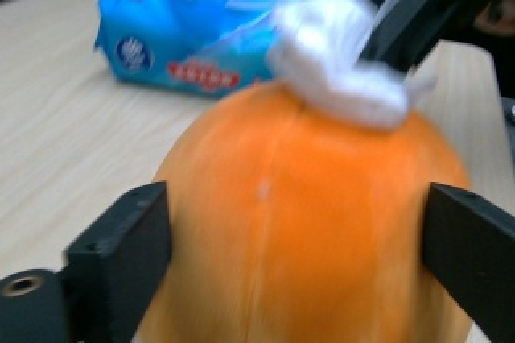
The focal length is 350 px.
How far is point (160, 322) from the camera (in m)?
0.09
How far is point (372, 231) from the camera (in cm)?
8.0
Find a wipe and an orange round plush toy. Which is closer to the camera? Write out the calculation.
Wipe: pixel (325, 21), depth ≈ 9.8 cm
Orange round plush toy: pixel (300, 290), depth ≈ 7.5 cm
Depths: 7.5 < 9.8
Closer: orange round plush toy
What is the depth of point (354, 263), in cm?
7.7
